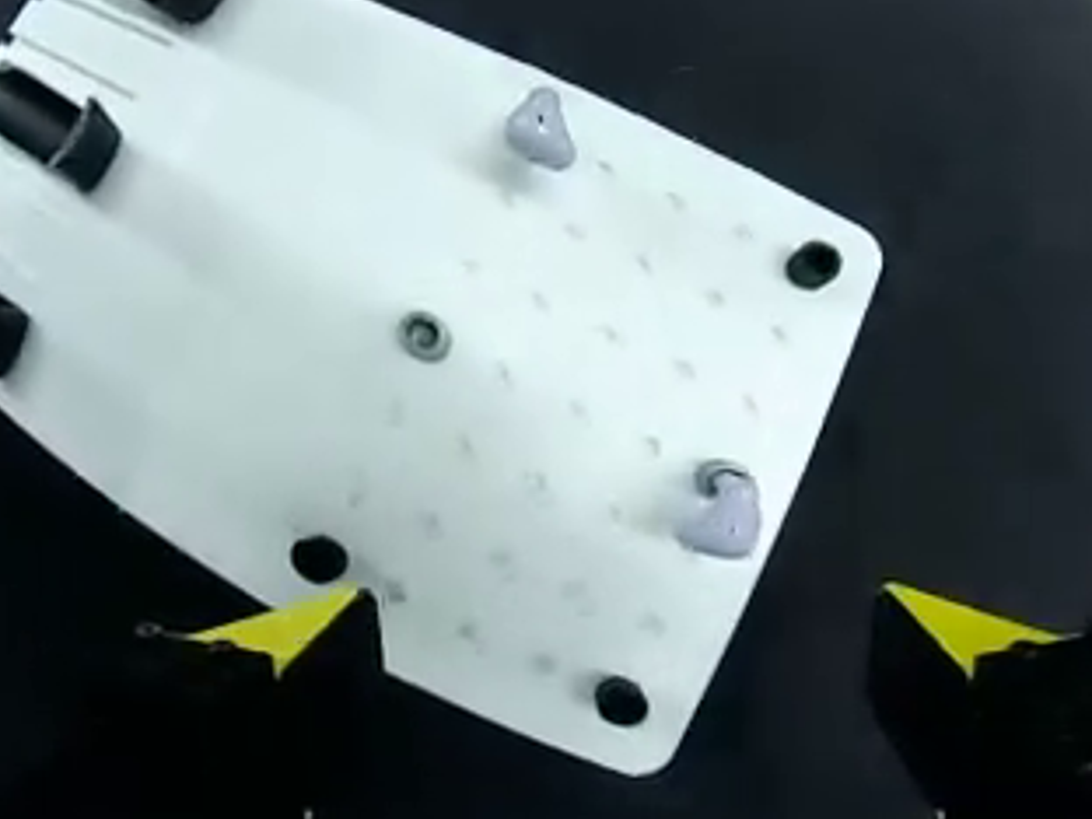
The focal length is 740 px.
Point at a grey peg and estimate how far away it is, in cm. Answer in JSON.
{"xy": [729, 523], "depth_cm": 14.9}
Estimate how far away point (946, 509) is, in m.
0.199
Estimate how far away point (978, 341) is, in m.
0.209
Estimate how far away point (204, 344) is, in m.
0.168
